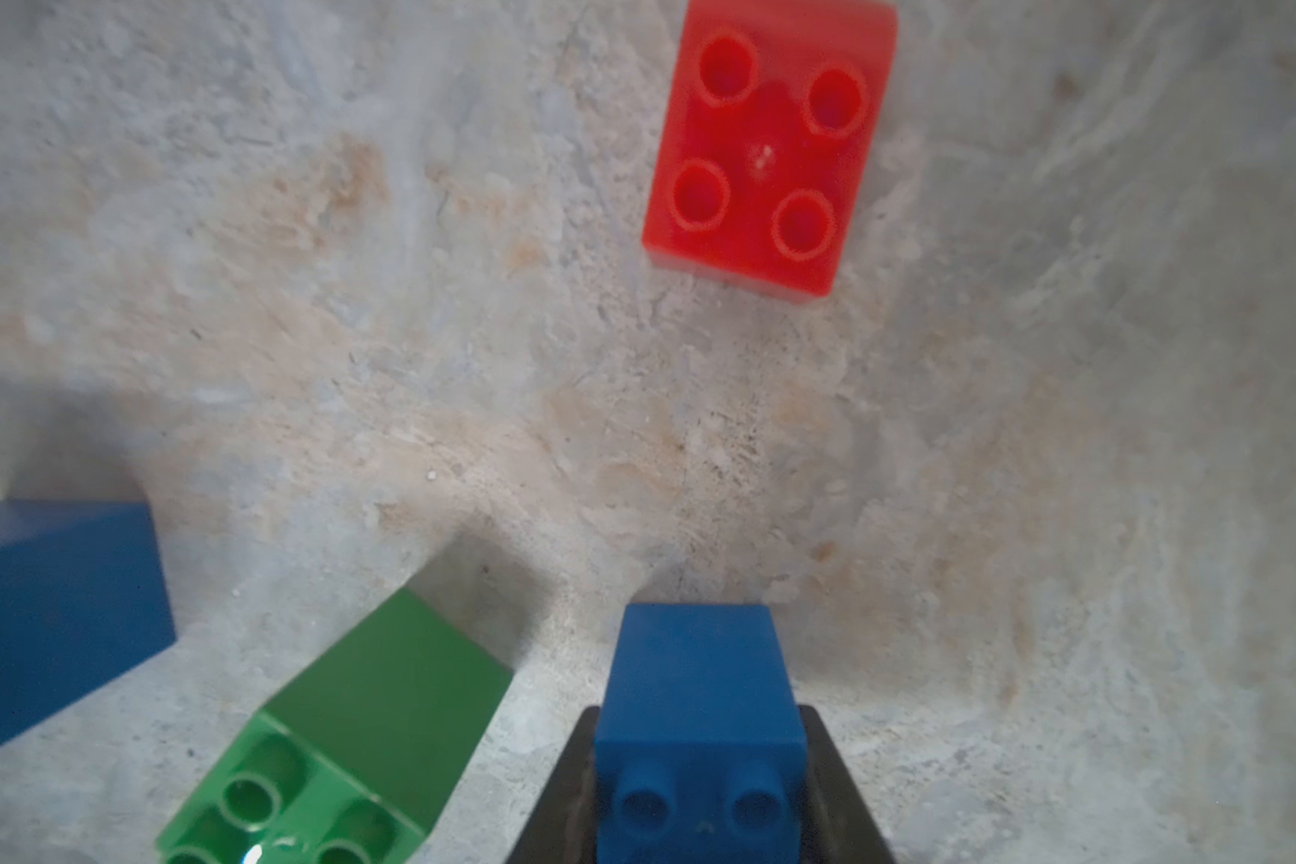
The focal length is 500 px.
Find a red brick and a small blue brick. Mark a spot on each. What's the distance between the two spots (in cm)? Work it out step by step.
Red brick: pixel (768, 136), depth ~ 7.9 cm
Small blue brick: pixel (701, 690), depth ~ 8.3 cm
Gap in the image plane ~ 8.3 cm
Depth gap = 8.3 - 7.9 = 0.4 cm
Total distance = sqrt(gap in the image plane**2 + depth gap**2) = sqrt(8.3**2 + 0.4**2) = 8.3 cm
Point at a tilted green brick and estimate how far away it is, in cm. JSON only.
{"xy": [364, 734], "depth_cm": 8.7}
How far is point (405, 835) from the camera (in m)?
0.083
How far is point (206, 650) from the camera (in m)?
0.114
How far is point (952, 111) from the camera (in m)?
0.095
